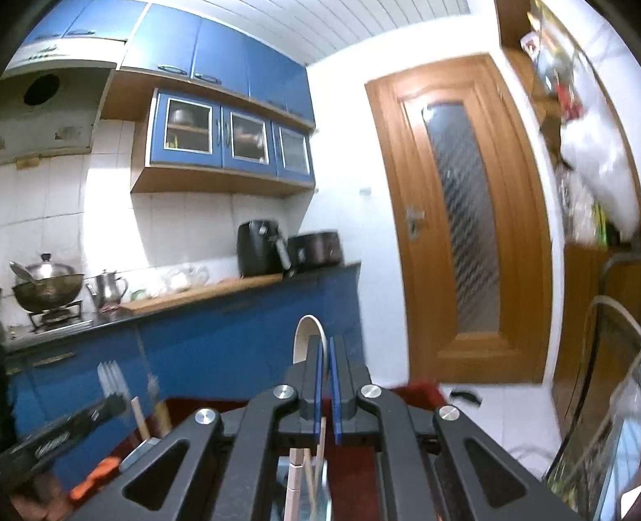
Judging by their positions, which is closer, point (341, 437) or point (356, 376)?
point (341, 437)

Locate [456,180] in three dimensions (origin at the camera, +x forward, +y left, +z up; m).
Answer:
(1.150, -0.711, 0.429)

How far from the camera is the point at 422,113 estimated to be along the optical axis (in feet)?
3.893

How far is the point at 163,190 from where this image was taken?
1.077 meters

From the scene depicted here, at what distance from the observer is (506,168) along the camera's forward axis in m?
0.978

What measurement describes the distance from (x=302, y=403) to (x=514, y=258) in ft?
4.462

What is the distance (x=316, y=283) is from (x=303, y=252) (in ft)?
0.880

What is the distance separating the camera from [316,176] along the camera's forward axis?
165.6 cm

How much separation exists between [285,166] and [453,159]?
0.945 meters

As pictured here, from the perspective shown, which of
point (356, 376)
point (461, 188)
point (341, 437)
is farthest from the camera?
point (461, 188)

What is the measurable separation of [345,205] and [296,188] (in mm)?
341

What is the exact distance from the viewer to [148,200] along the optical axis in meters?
1.026

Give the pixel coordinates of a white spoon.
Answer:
(304, 335)

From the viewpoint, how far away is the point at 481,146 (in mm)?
1038

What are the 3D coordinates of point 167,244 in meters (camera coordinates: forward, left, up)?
(1.105, 0.762, 0.093)

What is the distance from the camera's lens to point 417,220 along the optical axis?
1291 mm

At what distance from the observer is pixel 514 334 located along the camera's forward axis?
3.317 ft

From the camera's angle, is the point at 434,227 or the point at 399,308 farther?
the point at 399,308

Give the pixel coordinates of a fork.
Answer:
(112, 379)
